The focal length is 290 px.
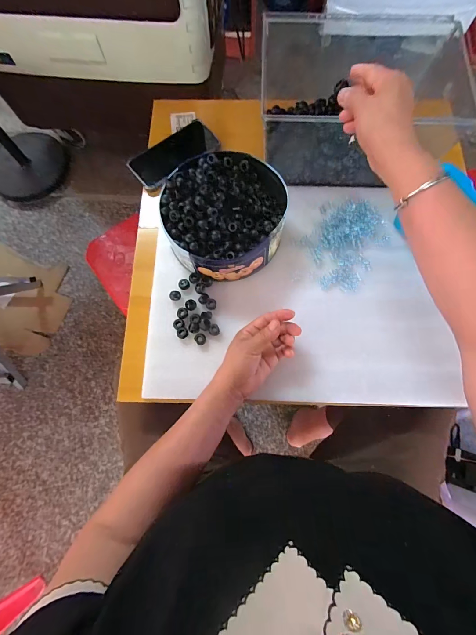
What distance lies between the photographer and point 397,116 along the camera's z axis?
297 millimetres

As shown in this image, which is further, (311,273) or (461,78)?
(461,78)

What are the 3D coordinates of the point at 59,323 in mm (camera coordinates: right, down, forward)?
(-617, 21, 1015)

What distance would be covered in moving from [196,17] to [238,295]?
742 mm

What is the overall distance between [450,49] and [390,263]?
155.0cm

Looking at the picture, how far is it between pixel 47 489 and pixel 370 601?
1003 mm

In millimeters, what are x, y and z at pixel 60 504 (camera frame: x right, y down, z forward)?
(-521, 551, 847)

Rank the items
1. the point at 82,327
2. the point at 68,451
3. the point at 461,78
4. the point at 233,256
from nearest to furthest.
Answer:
the point at 233,256 < the point at 68,451 < the point at 82,327 < the point at 461,78

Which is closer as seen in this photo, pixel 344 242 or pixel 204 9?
pixel 344 242

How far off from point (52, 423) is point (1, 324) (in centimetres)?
39.5

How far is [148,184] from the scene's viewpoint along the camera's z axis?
1.763 feet

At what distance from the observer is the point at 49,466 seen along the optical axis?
0.874 meters

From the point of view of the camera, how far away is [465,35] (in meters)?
1.254

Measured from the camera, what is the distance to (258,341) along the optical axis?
39.2 cm

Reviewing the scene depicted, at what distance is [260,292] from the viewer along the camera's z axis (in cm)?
48.2

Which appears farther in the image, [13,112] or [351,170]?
[13,112]

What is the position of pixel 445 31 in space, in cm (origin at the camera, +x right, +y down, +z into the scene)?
(87.8, -120.1, 125.3)

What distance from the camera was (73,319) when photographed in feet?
3.332

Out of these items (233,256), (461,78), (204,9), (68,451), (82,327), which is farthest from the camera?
(461,78)

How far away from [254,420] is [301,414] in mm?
150

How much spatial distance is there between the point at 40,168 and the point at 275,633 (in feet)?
4.762

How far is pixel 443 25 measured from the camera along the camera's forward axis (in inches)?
49.51

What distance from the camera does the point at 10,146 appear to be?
3.537ft
